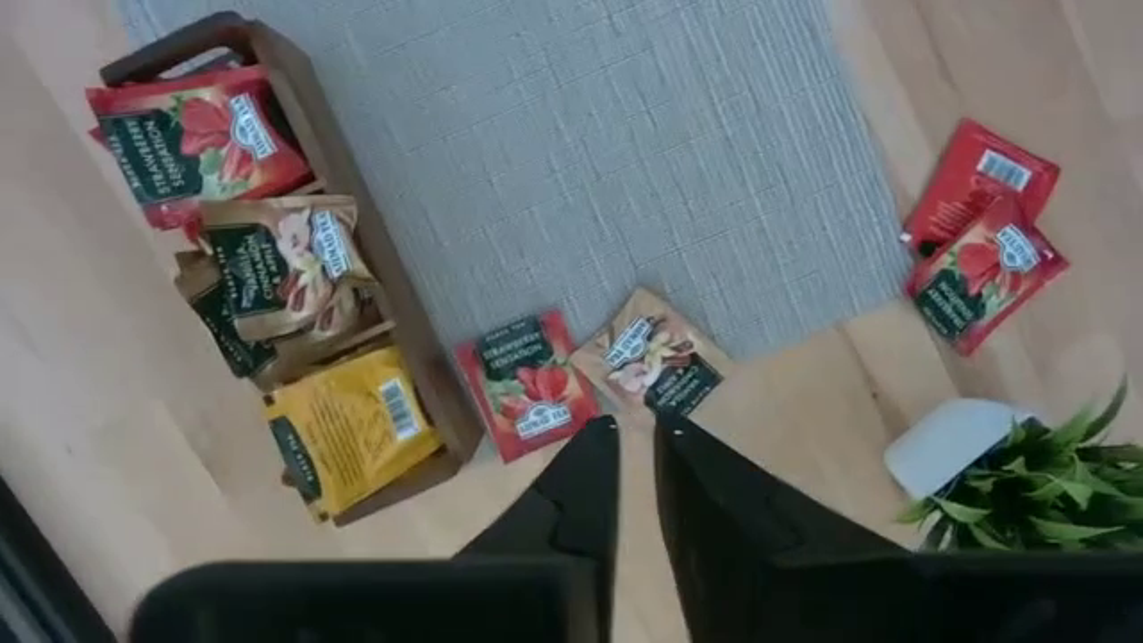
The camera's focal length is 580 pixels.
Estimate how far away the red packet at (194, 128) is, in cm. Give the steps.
Physical size ≈ 5.7 cm
Opposite edges: (178, 79), (217, 198)
Apparent size = sqrt((217 - 178)^2 + (198 - 79)^2) = 125 px
Distance = focal length * physical size / apparent size = 580 * 5.7 / 125 = 26.4 cm
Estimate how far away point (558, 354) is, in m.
0.337
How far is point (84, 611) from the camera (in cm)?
35.7
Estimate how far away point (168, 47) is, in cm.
26.1
